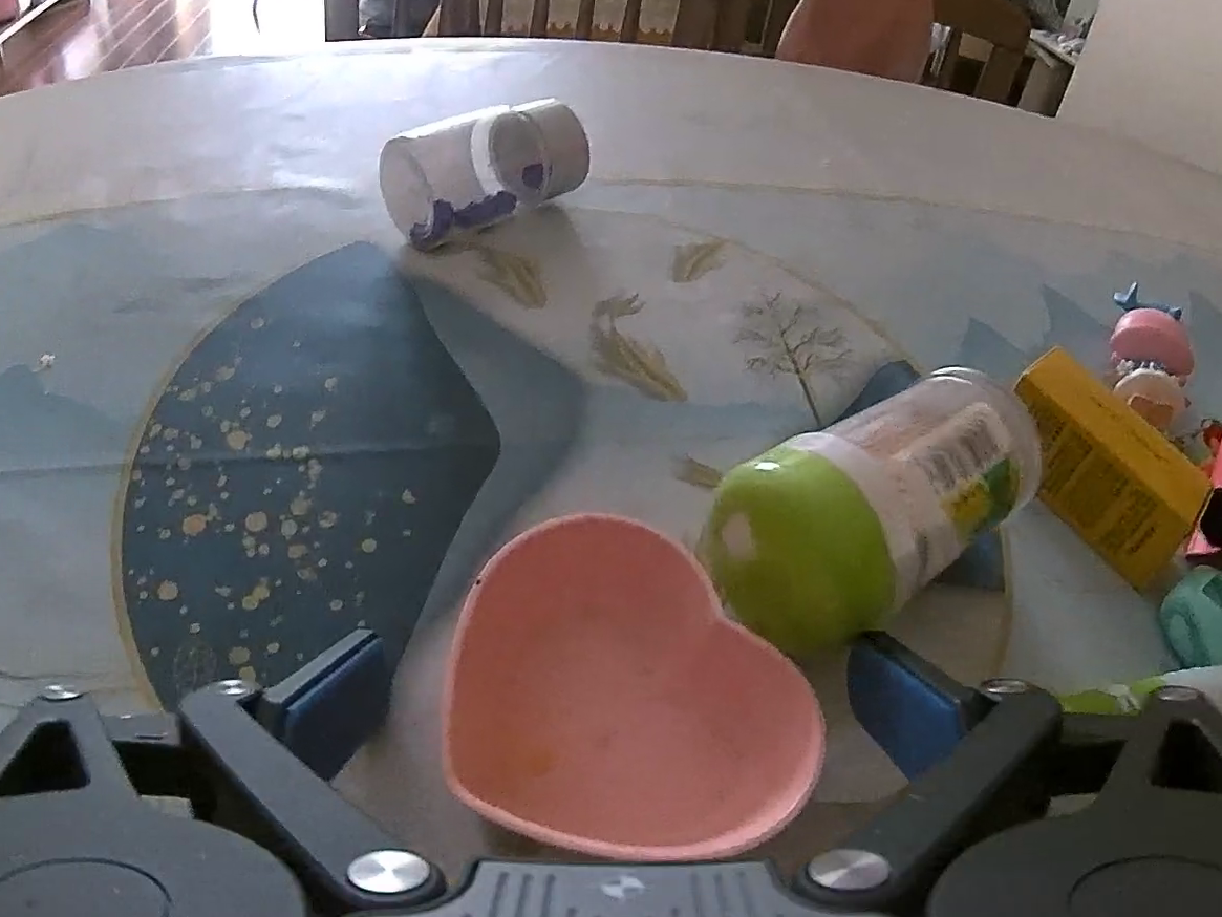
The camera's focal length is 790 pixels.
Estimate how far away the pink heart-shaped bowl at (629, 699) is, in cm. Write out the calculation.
Actual size ≈ 6.6 cm
Edge pixels: (451, 644), (825, 746)
Apparent size = √((825 − 451)² + (746 − 644)²) = 388 px
Distance = focal length × actual size / apparent size = 790 × 6.6 / 388 = 13.4 cm
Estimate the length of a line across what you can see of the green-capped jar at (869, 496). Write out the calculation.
Actual size ≈ 3.9 cm
Edge pixels: (835, 422), (916, 595)
Apparent size = √((916 − 835)² + (595 − 422)²) = 191 px
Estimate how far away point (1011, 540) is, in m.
0.200
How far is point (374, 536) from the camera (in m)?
0.175
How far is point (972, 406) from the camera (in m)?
0.169
